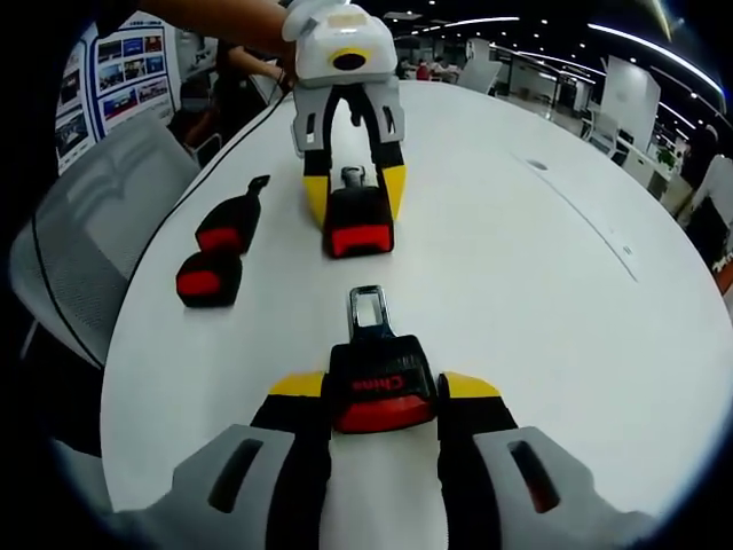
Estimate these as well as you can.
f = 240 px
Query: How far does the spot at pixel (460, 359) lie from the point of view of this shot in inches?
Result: 5.6 in.
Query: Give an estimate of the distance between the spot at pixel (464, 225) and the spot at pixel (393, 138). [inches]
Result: 4.3 in.
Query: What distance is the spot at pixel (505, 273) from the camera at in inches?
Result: 7.4 in.
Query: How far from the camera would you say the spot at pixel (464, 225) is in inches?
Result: 9.1 in.
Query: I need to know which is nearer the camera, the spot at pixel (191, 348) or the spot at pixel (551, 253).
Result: The spot at pixel (191, 348).
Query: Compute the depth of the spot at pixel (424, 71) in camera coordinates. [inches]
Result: 140.1 in.
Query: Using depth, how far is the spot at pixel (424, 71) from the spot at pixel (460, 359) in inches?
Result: 209.8 in.
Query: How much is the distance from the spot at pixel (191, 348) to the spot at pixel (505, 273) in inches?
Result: 10.5 in.
